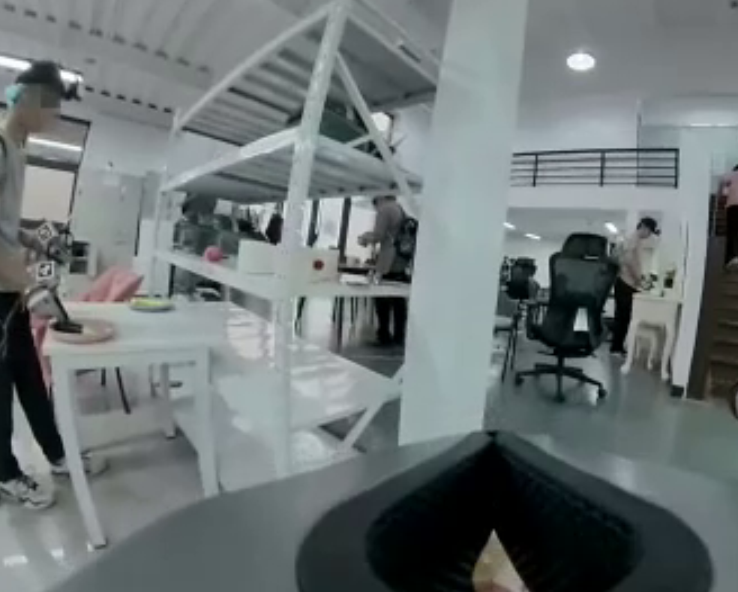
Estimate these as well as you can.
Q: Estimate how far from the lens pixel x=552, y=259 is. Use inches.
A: about 77.7 in
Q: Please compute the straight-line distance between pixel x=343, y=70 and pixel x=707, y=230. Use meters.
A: about 2.682 m
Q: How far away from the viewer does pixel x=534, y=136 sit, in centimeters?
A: about 592.9 cm
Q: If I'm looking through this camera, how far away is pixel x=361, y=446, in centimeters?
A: about 163.7 cm
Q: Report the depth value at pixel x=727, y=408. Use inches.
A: about 58.9 in
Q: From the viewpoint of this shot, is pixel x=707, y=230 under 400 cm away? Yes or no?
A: yes
